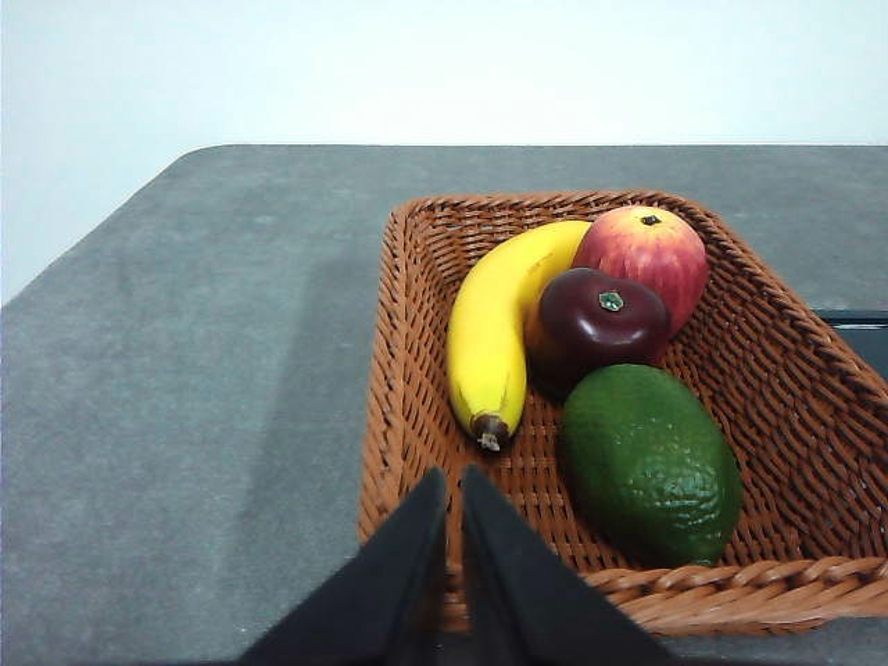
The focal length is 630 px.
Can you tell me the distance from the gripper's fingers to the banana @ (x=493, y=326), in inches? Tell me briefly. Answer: Approximately 6.9 in.
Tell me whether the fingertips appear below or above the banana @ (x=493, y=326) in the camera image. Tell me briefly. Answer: In the camera image, the fingertips are below the banana @ (x=493, y=326).
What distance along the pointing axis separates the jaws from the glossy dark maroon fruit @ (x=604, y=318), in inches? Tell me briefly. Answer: Approximately 5.9 in.
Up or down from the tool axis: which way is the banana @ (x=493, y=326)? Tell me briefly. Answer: Move down.
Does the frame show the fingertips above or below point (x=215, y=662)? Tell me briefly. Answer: The fingertips appear above point (x=215, y=662) in the frame.
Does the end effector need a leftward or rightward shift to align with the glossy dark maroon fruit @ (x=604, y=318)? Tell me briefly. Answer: It's right for the glossy dark maroon fruit @ (x=604, y=318).
